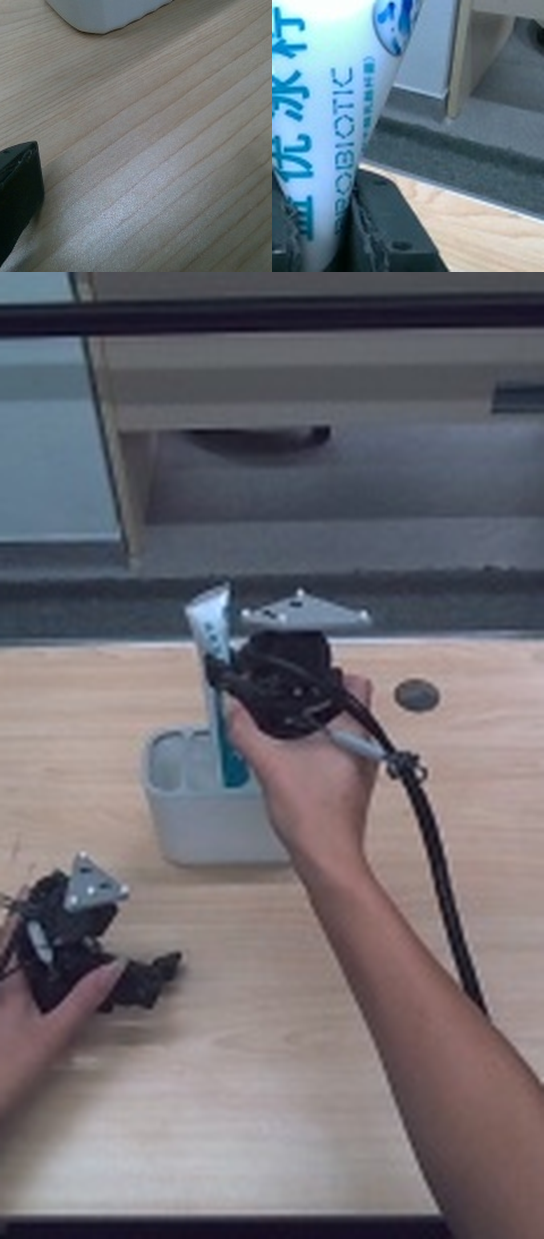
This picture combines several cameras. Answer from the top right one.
Prompt: Kindly provide the distance between the tube @ (305, 47) and the surface at (427, 8). [millimeters]
Response: 1364 millimetres

Prompt: Of the surface at (479, 125) and the tube @ (305, 47), which one is farther from the camera?
Response: the surface at (479, 125)

Prompt: How far away from the viewer does the surface at (491, 240) sit? [millimeters]
Response: 379 millimetres

Prompt: Which is the far one, the surface at (427, 8) or the surface at (331, 228)?
Response: the surface at (427, 8)

Prompt: camera to the surface at (543, 73) distance pls
[millimeters]
Response: 1745 millimetres

Prompt: How far would I have to move to get from the surface at (331, 228) to the surface at (479, 125) in a straight line? [millimeters]
Response: 1438 millimetres

Prompt: Does the surface at (500, 153) or the surface at (284, 62) sit farther from the camera?
Response: the surface at (500, 153)

Prompt: Please compute the straight-line distance between the surface at (500, 153) and the surface at (543, 73). [millimeters]
Response: 434 millimetres

